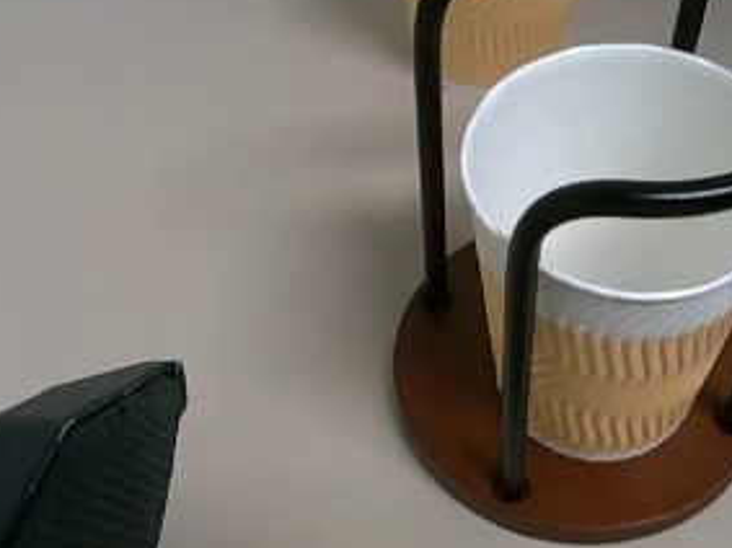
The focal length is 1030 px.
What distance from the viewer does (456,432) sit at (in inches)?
10.82

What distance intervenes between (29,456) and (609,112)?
0.658 feet

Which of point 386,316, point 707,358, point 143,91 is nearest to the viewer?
point 707,358

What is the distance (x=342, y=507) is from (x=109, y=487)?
0.645ft

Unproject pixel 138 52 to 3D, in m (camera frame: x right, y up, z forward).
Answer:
(-0.086, 0.084, 0.394)

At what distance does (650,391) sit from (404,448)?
78mm

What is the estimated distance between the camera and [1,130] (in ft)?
1.23

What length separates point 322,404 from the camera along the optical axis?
29.4 cm

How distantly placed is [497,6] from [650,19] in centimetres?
8.2

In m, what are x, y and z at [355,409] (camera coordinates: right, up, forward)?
(-0.003, -0.039, 0.292)

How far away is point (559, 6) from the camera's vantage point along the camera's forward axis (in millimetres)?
345

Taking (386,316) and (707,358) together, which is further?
(386,316)

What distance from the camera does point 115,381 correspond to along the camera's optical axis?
94 mm

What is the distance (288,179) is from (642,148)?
13.6 cm

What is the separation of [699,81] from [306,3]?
205 mm

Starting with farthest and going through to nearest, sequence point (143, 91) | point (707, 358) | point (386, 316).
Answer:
point (143, 91)
point (386, 316)
point (707, 358)

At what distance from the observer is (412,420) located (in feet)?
0.91

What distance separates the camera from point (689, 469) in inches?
10.32

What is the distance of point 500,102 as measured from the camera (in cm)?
23.6

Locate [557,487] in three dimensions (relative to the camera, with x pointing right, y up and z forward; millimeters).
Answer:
(50, -56, 262)

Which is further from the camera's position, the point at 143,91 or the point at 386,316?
the point at 143,91

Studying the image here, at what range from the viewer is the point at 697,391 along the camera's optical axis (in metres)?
0.25
